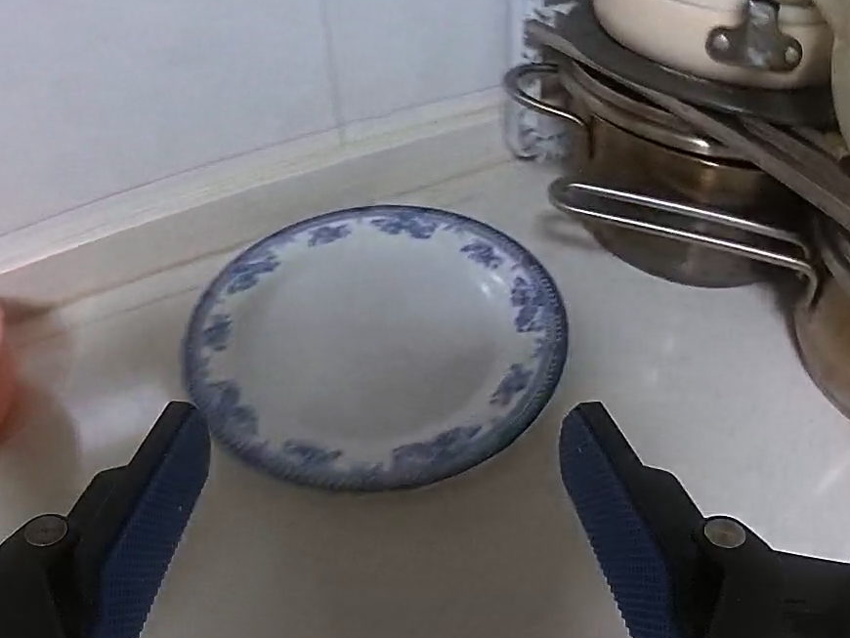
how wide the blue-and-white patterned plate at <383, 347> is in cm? 21.5 cm
